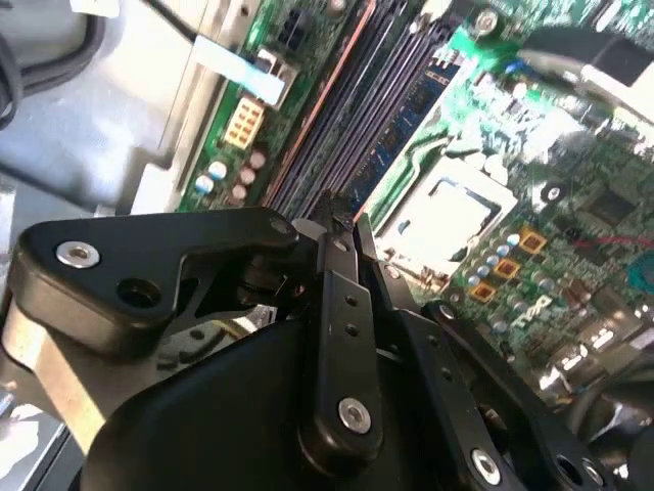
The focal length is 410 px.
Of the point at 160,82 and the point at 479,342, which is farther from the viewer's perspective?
the point at 160,82

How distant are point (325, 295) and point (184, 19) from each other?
5.78 inches

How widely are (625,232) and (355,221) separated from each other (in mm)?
151

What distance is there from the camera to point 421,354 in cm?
8.6

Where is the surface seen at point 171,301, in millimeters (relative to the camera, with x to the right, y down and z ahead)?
(-27, 10, 71)

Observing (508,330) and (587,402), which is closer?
(587,402)

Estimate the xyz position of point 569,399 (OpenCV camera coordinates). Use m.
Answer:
(0.125, 0.079, 0.205)

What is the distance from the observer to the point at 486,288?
0.718ft

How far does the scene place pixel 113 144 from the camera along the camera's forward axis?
0.202 metres

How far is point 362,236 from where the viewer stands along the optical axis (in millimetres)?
146

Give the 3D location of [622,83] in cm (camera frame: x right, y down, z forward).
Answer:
(7.6, -4.1, 10.2)

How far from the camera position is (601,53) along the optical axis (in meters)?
0.102

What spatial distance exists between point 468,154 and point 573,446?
131 mm

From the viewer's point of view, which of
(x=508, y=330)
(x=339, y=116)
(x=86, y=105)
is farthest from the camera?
(x=508, y=330)

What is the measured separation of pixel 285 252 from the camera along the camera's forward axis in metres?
0.109

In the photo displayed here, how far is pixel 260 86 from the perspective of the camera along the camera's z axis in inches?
5.91

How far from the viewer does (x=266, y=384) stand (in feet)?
0.228

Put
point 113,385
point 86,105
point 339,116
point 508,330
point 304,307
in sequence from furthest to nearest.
1. point 508,330
2. point 86,105
3. point 339,116
4. point 304,307
5. point 113,385

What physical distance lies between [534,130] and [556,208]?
44mm

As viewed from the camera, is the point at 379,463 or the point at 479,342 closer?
the point at 379,463

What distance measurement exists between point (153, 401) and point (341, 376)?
3.0 centimetres

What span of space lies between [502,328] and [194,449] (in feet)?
0.708

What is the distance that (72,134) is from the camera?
0.199 meters
